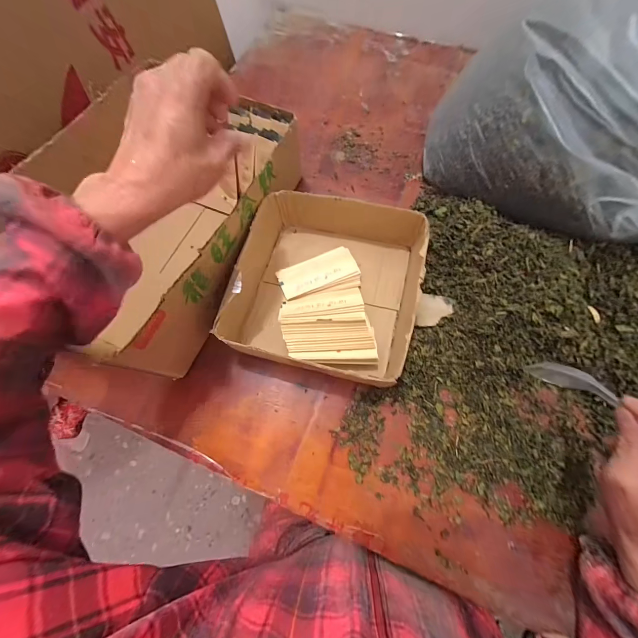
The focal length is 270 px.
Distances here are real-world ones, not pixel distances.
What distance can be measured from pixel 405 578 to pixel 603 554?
0.637 feet

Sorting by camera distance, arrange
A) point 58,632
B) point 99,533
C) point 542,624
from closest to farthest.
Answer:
point 58,632 → point 542,624 → point 99,533

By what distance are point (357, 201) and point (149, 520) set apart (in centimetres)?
130.7

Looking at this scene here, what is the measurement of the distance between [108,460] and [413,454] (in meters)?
1.27

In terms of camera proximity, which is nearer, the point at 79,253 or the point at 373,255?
the point at 79,253

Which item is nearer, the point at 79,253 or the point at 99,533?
the point at 79,253

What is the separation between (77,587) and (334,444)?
0.807 ft

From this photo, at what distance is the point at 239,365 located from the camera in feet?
1.26

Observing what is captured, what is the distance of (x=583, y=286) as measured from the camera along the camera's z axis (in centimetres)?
33.4

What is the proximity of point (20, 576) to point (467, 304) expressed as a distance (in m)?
0.44

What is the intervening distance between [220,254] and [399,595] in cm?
40.3

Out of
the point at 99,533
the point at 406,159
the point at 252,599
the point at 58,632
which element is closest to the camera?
the point at 58,632

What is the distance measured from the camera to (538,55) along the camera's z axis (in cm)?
31.4

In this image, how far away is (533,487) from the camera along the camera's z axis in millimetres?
322

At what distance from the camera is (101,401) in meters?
0.37

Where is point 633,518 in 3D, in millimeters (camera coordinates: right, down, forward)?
(262, 166, 229)

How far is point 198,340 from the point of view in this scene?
36.8cm

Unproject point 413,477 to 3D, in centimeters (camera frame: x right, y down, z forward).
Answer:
(11.5, 19.3, 33.3)

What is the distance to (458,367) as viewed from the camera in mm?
360

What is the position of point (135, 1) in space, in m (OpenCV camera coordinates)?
(-0.315, -0.544, 0.469)

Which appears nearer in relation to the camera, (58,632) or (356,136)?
(58,632)

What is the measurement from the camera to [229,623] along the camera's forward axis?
0.20 m

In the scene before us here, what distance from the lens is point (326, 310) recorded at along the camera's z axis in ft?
1.21
